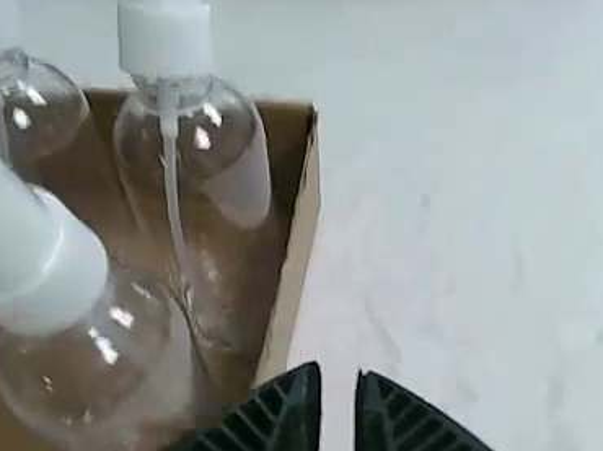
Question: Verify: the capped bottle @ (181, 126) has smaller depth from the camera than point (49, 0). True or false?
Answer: true

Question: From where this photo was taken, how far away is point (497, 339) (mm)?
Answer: Its depth is about 276 mm.

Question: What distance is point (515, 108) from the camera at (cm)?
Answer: Estimated at 37 cm.

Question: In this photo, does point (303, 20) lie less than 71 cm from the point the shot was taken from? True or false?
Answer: true

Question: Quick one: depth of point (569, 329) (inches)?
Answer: Its depth is about 11 in.

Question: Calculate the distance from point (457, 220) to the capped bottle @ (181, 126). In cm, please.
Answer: Close to 15 cm.

